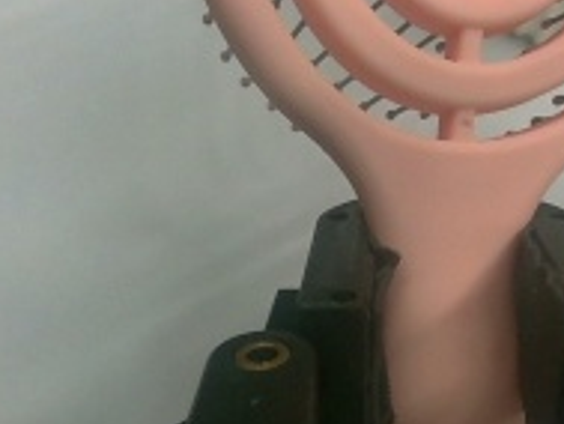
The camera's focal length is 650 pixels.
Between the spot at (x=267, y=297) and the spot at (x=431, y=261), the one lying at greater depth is the spot at (x=267, y=297).
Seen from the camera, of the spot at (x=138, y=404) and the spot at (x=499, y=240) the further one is the spot at (x=138, y=404).
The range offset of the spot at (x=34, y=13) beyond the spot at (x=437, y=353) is 15.7 cm.
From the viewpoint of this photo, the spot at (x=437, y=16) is 7.0 cm away.
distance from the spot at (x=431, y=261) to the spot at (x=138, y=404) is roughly 12.0 cm
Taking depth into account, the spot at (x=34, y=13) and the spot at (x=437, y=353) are 20.6 cm apart.
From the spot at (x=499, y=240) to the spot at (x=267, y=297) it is 11.3 cm.
